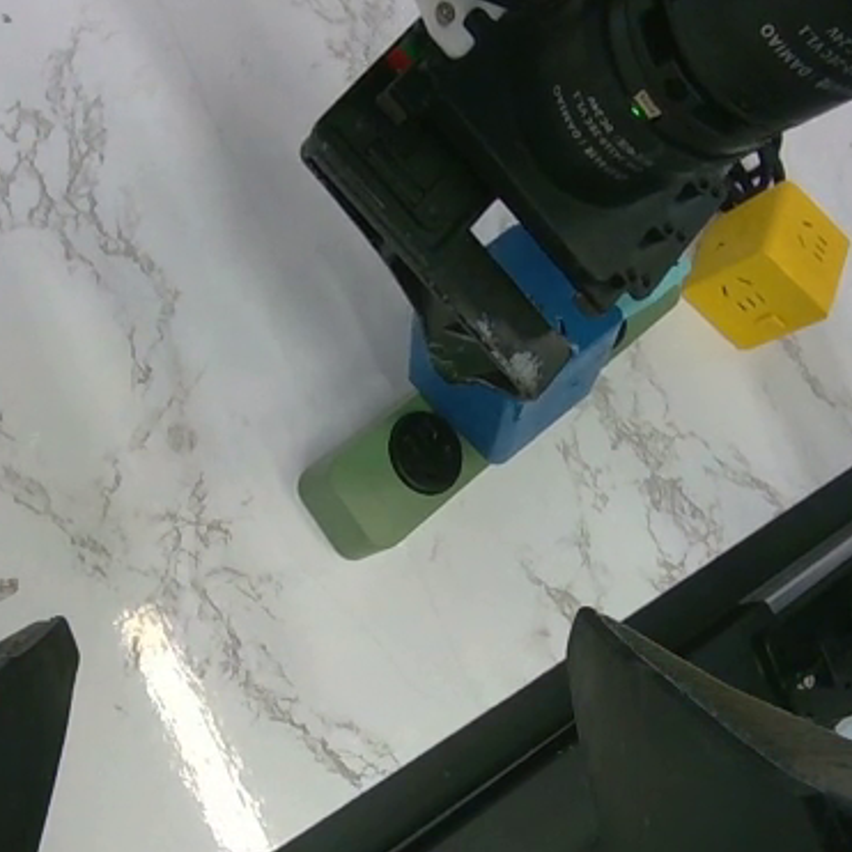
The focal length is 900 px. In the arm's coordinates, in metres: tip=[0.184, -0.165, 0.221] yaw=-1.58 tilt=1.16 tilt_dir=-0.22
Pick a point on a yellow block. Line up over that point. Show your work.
Yellow block: pixel (770, 258)
Where the gripper would land: (79, 695)
Gap right in the image ≈ 0.337 m
Gap up in the image ≈ 0.234 m
Image right, in the arm's axes = (cos(yaw), sin(yaw)) = (cos(-1.58), sin(-1.58)) = (-0.009, -1.000)
Image up, in the arm's axes = (-sin(yaw), cos(yaw)) = (1.000, -0.009)
Move = gap right * image right + gap up * image up = 0.337 * (-0.009, -1.000) + 0.234 * (1.000, -0.009) = (0.231, -0.339) m
Goal = tip + move = (0.184, -0.165) + (0.231, -0.339) = (0.415, -0.504) m
Length of the move = sqrt(0.231^2 + (-0.339)^2) = 0.410 m
Lined up already (within 0.02 m)? 0.410 >= 0.02, so no
